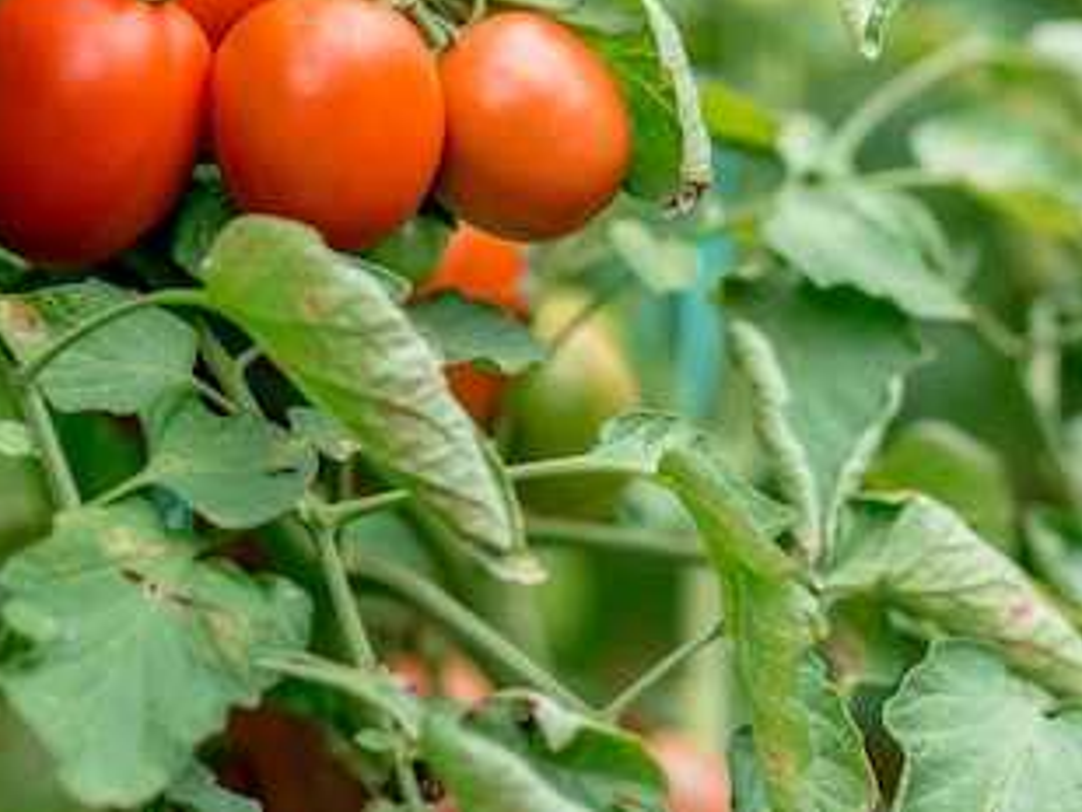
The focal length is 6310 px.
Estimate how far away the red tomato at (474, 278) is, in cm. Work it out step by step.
Edges: (521, 246), (473, 420)
True span ≈ 3.9 cm
Span in pixels = sqrt((521 - 473)^2 + (420 - 246)^2) = 180 px
Depth = focal length * true span / span in pixels = 6310 * 3.9 / 180 = 136.7 cm
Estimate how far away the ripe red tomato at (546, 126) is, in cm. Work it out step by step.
Edges: (533, 11), (533, 242)
True span ≈ 4.7 cm
Span in pixels = 242 - 11 = 231 px
Depth = focal length * true span / span in pixels = 6310 * 4.7 / 231 = 128.4 cm
